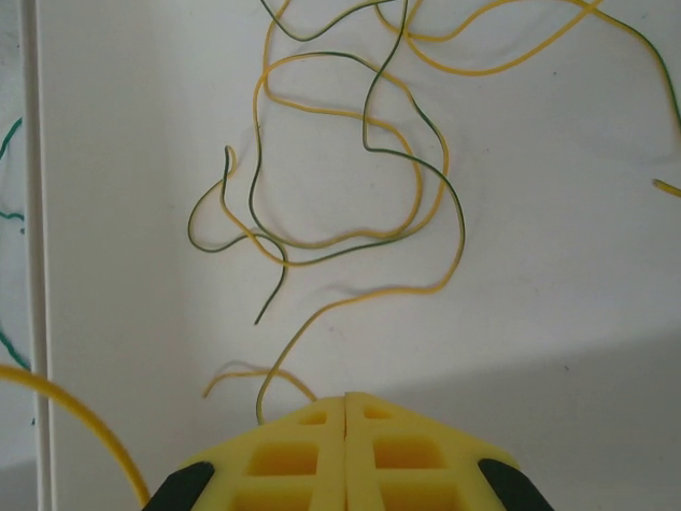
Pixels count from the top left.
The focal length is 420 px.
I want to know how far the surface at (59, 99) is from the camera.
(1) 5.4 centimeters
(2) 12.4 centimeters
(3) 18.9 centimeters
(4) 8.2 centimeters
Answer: 3
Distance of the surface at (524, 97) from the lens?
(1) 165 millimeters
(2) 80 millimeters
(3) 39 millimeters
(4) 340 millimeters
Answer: 1
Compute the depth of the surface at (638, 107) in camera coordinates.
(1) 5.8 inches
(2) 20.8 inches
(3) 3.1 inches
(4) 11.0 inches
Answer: 1
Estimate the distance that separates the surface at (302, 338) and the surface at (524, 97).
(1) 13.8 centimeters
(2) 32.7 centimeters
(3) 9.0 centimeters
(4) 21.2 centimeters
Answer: 1
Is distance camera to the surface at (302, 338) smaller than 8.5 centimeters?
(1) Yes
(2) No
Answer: 2
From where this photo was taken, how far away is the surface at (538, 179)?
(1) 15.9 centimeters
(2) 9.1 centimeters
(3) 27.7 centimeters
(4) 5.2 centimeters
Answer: 1
